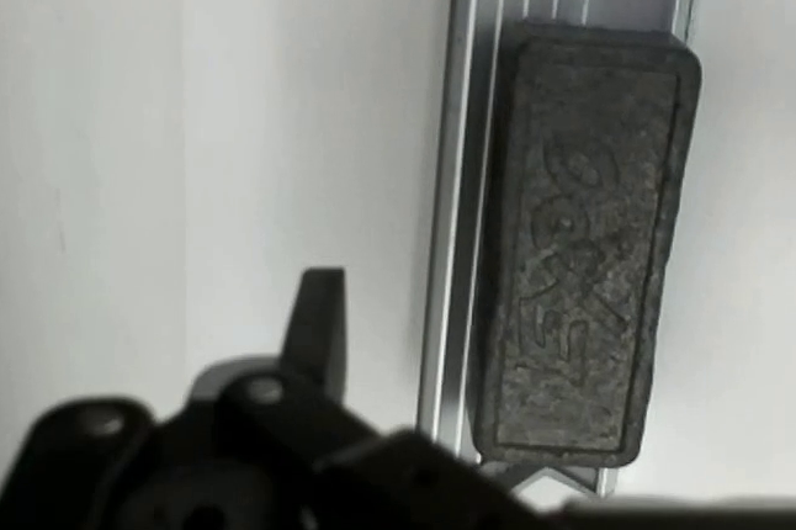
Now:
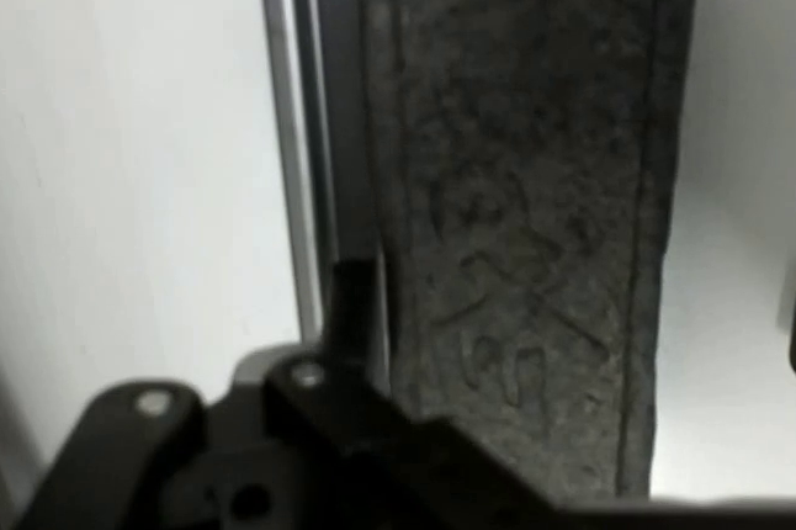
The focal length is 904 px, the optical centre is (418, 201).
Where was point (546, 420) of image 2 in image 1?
[583, 372]
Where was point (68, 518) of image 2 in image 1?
on the gripper
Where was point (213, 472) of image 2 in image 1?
on the gripper
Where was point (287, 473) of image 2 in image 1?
on the gripper
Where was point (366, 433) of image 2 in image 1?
on the gripper
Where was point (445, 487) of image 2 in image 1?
on the gripper
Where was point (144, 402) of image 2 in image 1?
on the gripper
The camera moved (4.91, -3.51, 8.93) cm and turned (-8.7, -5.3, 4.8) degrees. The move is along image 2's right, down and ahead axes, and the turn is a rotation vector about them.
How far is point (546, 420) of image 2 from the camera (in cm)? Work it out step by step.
Match in image 1: (583, 372)
Lens distortion: small
Corrected for the turn = (583, 372) rotated by (8.7, 5.3, -4.8) degrees = (676, 217)
Shift in y = 217 − 420 = -203 px
Pixels from centre = 217 − 201 = 16 px
Depth = (focal length × move down − pixels from centre × move ahead) / shift = (904 × (-3.51) − 16 × 8.93) / (-203) = (-3173.04 − 142.88) / (-203) = -3315.92 / (-203) = 16.3 cm
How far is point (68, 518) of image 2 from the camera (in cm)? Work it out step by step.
Match in image 1: it moves with the camera, so can't triangulate
Estimated depth ≈ 9.1 cm
